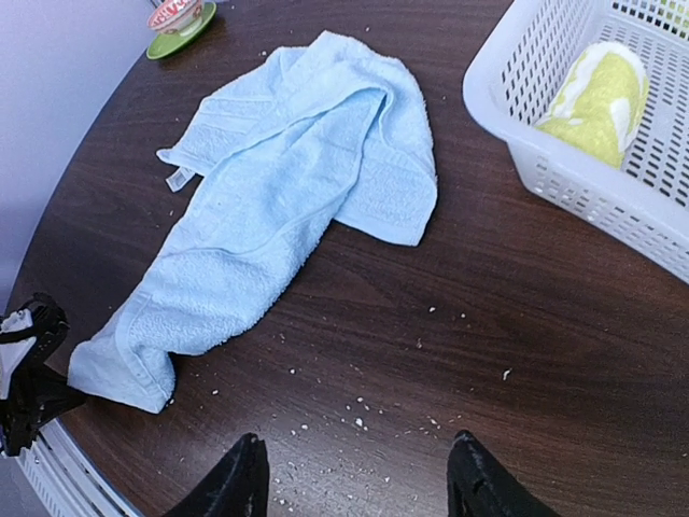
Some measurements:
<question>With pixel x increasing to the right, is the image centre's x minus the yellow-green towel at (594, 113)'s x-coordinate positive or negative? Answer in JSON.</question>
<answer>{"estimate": "negative"}</answer>
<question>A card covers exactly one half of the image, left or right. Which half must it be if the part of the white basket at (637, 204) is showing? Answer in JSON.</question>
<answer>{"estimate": "left"}</answer>
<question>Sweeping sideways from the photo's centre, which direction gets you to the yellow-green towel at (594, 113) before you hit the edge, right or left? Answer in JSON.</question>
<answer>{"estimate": "right"}</answer>
